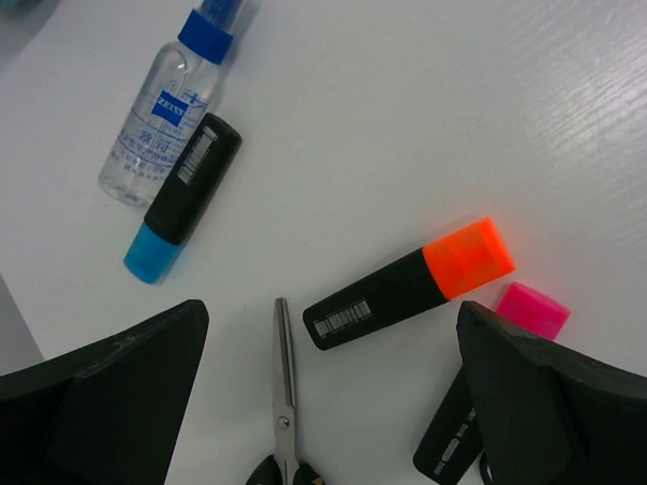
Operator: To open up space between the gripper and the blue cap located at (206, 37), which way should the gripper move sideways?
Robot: Right
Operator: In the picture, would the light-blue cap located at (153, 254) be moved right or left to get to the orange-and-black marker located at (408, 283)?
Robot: Right
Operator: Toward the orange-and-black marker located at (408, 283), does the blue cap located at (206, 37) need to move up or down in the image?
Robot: Down
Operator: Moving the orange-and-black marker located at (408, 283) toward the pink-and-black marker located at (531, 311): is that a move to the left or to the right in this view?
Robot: Right
